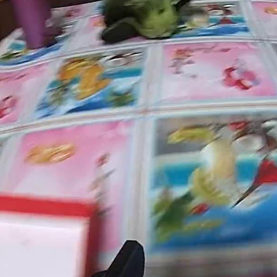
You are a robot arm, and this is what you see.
Input: please estimate depth for the green soft toy @ <152, 7>
(1) 3.8 cm
(2) 7.9 cm
(3) 16.4 cm
(4) 34.1 cm
Output: (4)
Input: How much distance separates the camera from the spot at pixel <160, 81>?
(1) 59.5 cm
(2) 30.1 cm
(3) 15.2 cm
Output: (2)
Input: What's the z-distance of the patterned tablecloth @ <226, 85> from the camera?
(1) 62.6 cm
(2) 41.7 cm
(3) 27.8 cm
Output: (3)
Input: How far away does the spot at pixel <141, 223> sit from the point where this was shot?
(1) 28.9 cm
(2) 19.0 cm
(3) 44.0 cm
Output: (2)
Input: How far away from the viewer does the spot at pixel <66, 233> sit?
(1) 19.1 cm
(2) 9.9 cm
Output: (1)
Input: camera distance: the spot at pixel <215, 235> less than the spot at pixel <106, 136>?
(1) Yes
(2) No
Output: (1)
Input: Give me the depth of the spot at pixel <181, 147>.
(1) 23.0 cm
(2) 74.5 cm
(3) 41.4 cm
(4) 12.8 cm
Output: (1)
Input: Find out if the spot at pixel <214, 162> is farther than 52 cm from the camera
(1) No
(2) Yes
Output: (1)
